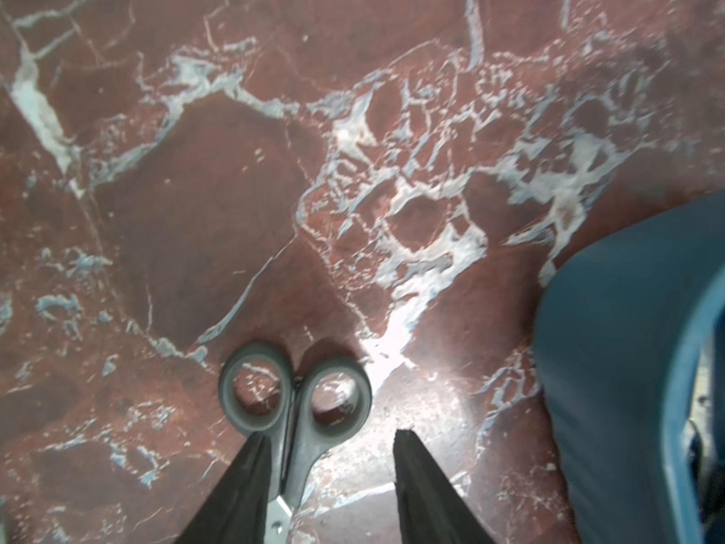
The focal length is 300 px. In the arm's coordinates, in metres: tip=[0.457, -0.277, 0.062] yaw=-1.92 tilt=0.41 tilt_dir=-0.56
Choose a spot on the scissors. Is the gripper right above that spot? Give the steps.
Scissors: pixel (294, 454)
Going straight down, the gripper lands at: (323, 384)
Error right in the image ≈ -0.013 m
Error up in the image ≈ -0.027 m
Image right, in the arm's axes = (cos(yaw), sin(yaw)) = (cos(-1.92), sin(-1.92)) = (-0.342, -0.940)
Image up, in the arm's axes = (-sin(yaw), cos(yaw)) = (0.940, -0.342)
Move = error right × image right + error up × image up = -0.013 × (-0.342, -0.940) + (-0.027) × (0.940, -0.342) = (-0.021, 0.021) m
New position = tip + move = (0.457, -0.277) + (-0.021, 0.021) = (0.436, -0.256) m
Length of the move = √((-0.021)² + 0.021²) = 0.030 m
Lined up (within 0.02 m)? 0.030 ≥ 0.02, so no
